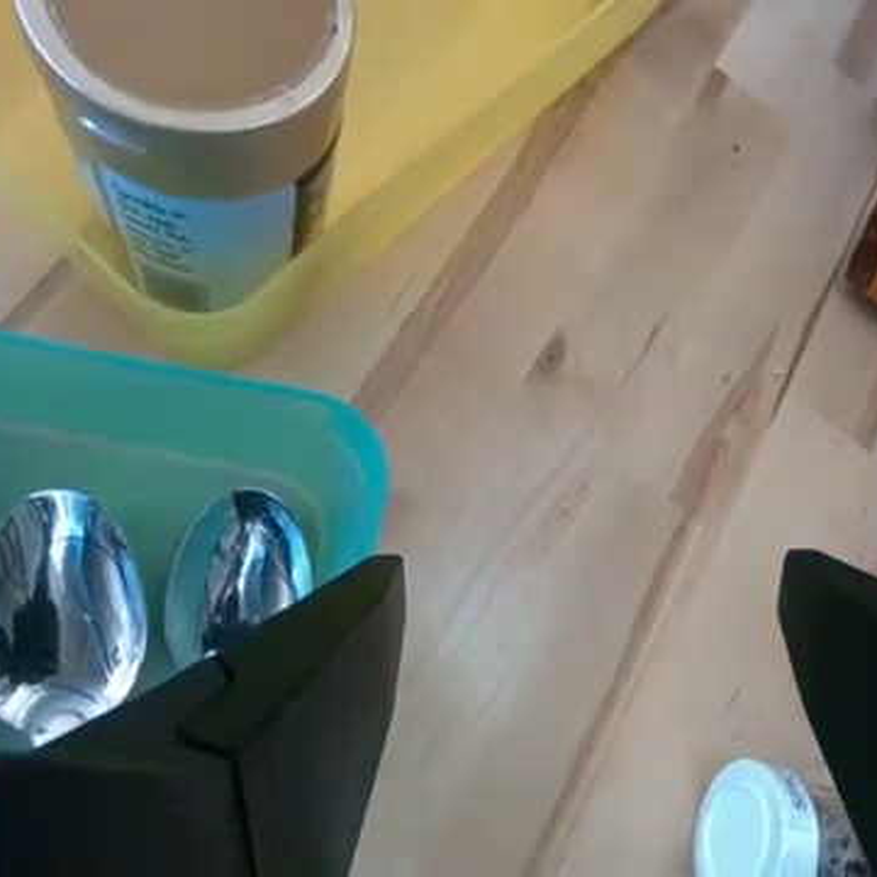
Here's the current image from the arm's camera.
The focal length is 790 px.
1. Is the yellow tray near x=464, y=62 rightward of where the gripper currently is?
No.
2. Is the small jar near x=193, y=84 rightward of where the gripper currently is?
No.
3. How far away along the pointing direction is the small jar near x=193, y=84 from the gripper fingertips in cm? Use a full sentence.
The approach depth from the fingertips to the small jar near x=193, y=84 is about 5.6 cm.
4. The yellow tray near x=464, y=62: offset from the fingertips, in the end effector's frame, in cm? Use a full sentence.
In the gripper's frame, the offset from the fingertips to the yellow tray near x=464, y=62 is 3.3 cm to the left, 9.0 cm up and 22.5 cm forward.
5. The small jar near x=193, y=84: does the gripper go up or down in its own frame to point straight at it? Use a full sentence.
In the tool frame, the vertical direction toward the small jar near x=193, y=84 is up.
